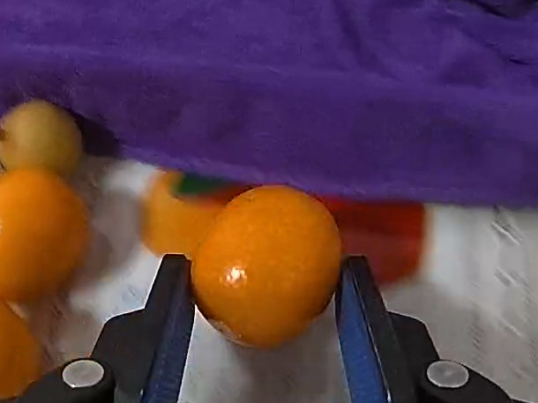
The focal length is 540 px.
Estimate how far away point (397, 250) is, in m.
0.14
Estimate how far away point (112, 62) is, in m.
0.15
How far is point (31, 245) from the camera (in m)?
0.13
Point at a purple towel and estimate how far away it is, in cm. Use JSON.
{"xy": [330, 12], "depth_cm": 19.8}
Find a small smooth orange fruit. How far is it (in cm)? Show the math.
Position in the image: (265, 267)
Edge pixels: (226, 334), (311, 197)
Apparent size = sqrt((311 - 226)^2 + (334 - 197)^2) = 161 px
True size ≈ 3.4 cm
Depth = focal length * true size / apparent size = 540 * 3.4 / 161 = 11.4 cm
